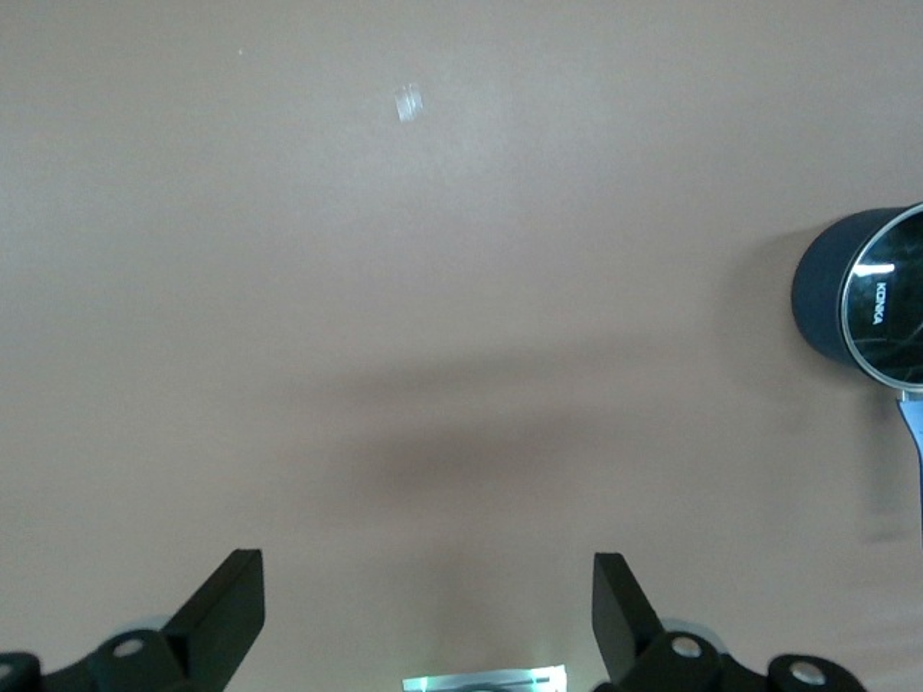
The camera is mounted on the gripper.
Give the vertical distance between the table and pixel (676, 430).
0.0 inches
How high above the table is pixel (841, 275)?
2.9 inches
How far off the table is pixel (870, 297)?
1.3 inches
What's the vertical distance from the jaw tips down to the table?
16.3 inches
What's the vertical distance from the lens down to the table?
22.1 inches
